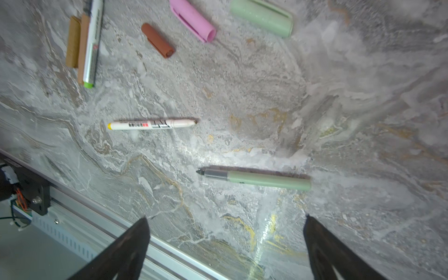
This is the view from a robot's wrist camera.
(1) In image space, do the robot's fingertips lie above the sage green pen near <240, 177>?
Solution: No
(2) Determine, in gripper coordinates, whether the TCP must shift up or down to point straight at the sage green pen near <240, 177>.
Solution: Down
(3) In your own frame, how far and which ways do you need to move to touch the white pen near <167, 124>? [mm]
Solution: 66 mm to the left, 17 mm up and 109 mm forward
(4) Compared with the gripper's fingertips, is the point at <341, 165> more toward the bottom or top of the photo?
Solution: Top
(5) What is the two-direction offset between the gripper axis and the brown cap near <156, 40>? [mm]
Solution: 71 mm to the left and 98 mm up
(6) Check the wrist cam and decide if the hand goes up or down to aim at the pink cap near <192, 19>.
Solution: Up
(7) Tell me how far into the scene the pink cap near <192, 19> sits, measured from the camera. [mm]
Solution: 152 mm
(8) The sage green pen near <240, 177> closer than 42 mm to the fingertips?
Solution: No
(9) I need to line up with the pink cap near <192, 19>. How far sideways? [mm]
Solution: 30 mm to the left
